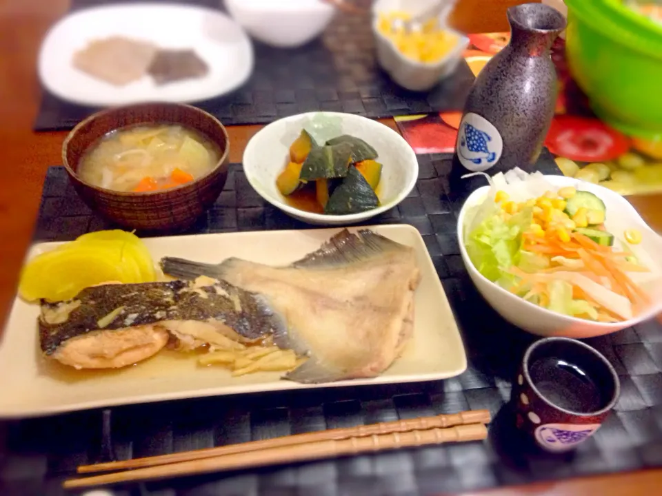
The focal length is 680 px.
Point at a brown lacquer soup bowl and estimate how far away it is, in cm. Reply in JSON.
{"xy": [149, 202], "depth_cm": 41.2}
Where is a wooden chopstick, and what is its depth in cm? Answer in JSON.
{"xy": [290, 455], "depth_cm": 34.3}
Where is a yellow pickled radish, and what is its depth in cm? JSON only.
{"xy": [86, 266], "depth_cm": 39.7}
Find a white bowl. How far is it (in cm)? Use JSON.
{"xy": [329, 127], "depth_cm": 49.8}
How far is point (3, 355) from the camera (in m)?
0.368
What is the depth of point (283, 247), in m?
0.442
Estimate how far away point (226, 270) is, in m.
0.410
